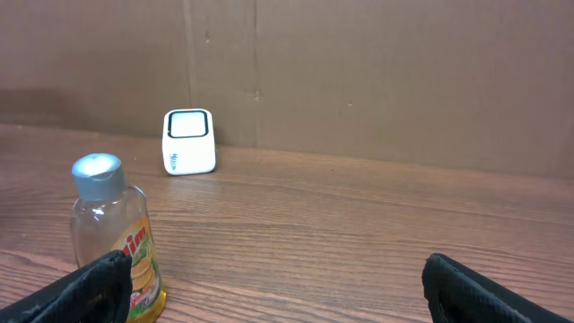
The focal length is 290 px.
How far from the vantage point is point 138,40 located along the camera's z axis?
0.605 metres

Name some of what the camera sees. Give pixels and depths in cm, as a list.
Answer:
- plain brown cardboard wall (404, 81): 54.8 cm

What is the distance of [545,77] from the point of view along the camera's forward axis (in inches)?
19.88

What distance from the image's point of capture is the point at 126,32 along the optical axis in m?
0.602

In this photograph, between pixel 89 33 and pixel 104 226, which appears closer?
pixel 104 226

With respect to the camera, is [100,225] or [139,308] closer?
[100,225]

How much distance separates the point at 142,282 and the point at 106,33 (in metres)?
0.581

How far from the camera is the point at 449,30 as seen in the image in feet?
1.643

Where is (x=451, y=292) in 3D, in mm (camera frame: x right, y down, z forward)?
(46, 36, 79)

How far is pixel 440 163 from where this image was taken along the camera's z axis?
1.975 ft

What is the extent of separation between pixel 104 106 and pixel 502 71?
83.5 centimetres

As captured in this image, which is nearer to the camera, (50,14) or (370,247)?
(370,247)

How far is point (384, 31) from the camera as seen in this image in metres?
0.519

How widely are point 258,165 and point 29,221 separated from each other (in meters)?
0.358

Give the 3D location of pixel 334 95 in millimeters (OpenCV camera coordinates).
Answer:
(99, -130, 581)

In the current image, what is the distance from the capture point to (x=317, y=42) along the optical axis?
54.6cm

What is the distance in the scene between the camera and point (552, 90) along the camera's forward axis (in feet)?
1.676

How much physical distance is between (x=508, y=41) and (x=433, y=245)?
0.383 meters
